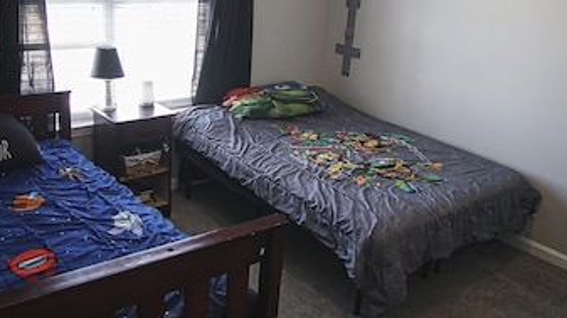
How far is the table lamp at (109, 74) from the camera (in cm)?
304.9
